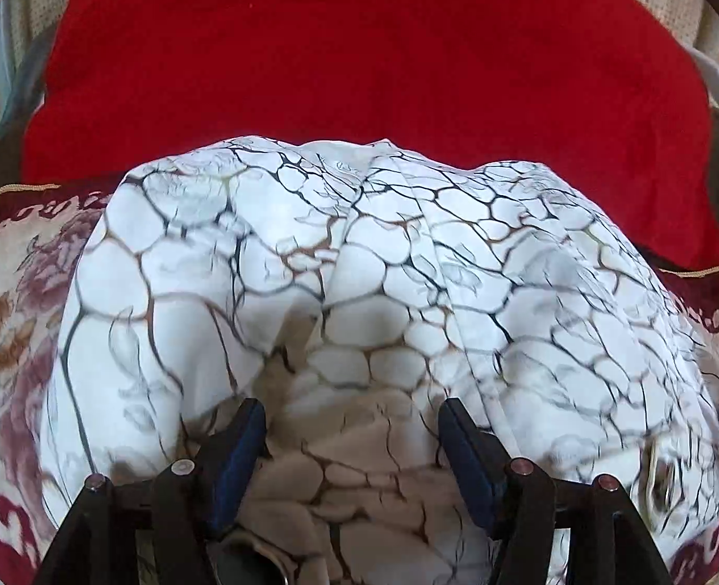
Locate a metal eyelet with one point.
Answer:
(255, 575)

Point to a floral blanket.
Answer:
[2, 296]

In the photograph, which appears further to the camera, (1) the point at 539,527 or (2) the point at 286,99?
(2) the point at 286,99

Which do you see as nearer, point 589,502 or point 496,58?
point 589,502

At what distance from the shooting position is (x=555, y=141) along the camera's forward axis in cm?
33.9

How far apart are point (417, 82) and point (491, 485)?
40.8 cm

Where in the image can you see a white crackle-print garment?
(351, 254)

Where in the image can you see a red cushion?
(351, 56)

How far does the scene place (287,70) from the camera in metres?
0.323

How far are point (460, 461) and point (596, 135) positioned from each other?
490 millimetres

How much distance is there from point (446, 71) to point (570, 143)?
0.634ft

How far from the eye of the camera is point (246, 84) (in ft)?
1.062

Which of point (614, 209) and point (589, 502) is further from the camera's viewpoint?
point (614, 209)

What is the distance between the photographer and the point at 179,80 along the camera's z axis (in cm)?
31.8

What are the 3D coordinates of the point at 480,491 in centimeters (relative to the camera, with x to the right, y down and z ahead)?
(3.4, 5.5, 7.2)

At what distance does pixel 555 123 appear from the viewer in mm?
334

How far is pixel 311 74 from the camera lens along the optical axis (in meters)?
0.325

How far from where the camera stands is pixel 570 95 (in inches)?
12.63

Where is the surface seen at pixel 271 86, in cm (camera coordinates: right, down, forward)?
(-10.6, -25.6, 32.6)

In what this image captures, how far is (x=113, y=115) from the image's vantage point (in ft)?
1.044

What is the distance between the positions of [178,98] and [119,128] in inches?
4.24
